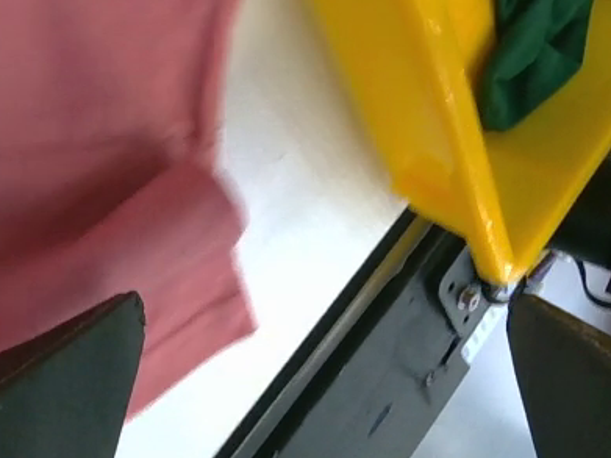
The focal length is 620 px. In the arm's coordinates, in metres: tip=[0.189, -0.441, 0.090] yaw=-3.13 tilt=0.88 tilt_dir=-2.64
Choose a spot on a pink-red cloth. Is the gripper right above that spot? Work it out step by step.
Pink-red cloth: at (33, 2)
Spot straight below the gripper: (184, 227)
Offset right in the image ~ -0.024 m
Offset up in the image ~ 0.065 m
Image right, in the arm's axes = (cos(yaw), sin(yaw)) = (cos(-3.13), sin(-3.13)) = (-1.000, -0.012)
Image up, in the arm's axes = (-sin(yaw), cos(yaw)) = (0.012, -1.000)
Move = offset right * image right + offset up * image up = -0.024 * (-1.000, -0.012) + 0.065 * (0.012, -1.000) = (0.025, -0.065) m
Target = tip + move = (0.189, -0.441) + (0.025, -0.065) = (0.214, -0.506) m
Distance to move = sqrt(0.025**2 + (-0.065)**2) = 0.070 m
Lined up (within 0.02 m)? 0.070 >= 0.02, so no
